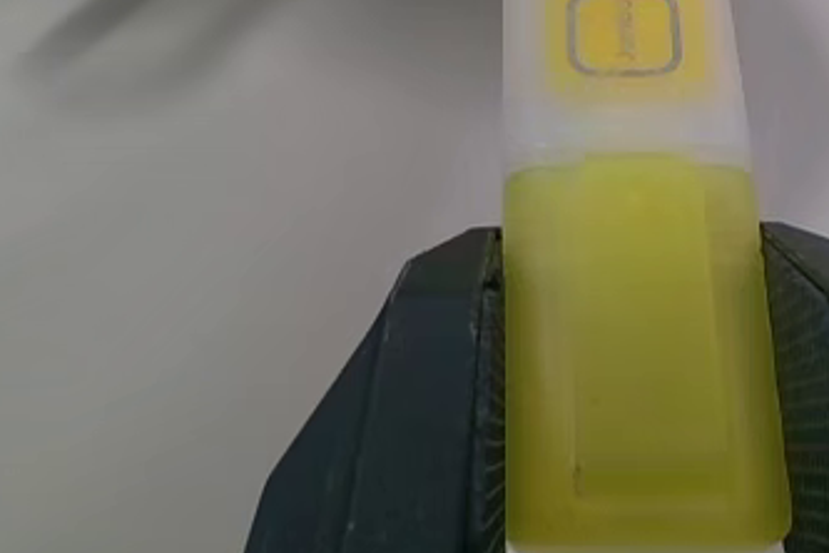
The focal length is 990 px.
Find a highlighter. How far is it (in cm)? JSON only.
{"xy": [641, 389], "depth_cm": 8.4}
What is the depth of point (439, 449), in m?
0.063
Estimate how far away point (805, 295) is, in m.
0.079
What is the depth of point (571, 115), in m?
0.099
